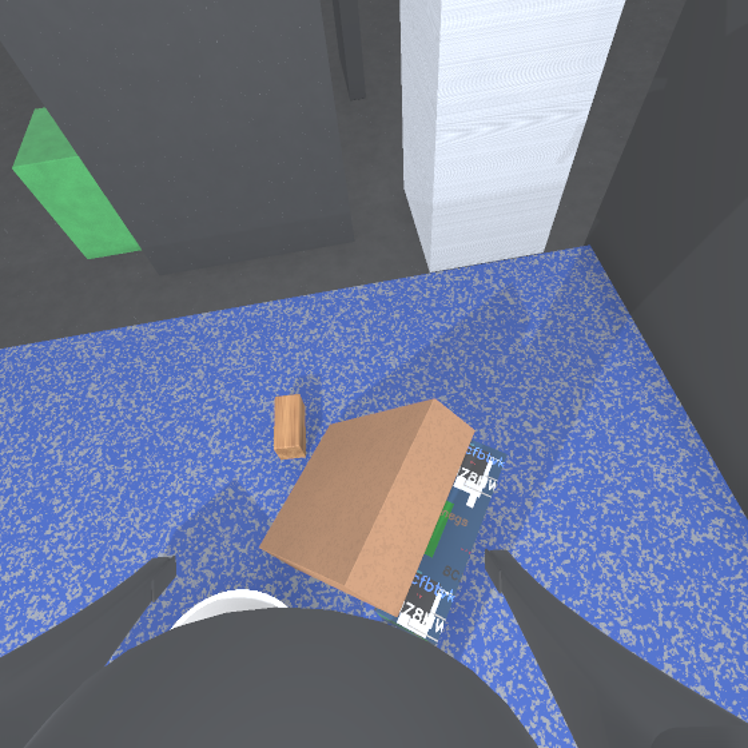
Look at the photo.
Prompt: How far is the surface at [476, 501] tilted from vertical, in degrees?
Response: 90

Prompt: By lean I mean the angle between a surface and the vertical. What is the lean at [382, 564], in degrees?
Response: 53

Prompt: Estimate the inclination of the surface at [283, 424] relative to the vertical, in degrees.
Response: 90

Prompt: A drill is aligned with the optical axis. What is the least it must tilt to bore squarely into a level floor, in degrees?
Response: 31

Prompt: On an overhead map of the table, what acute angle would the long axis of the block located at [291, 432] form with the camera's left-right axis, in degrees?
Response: 85

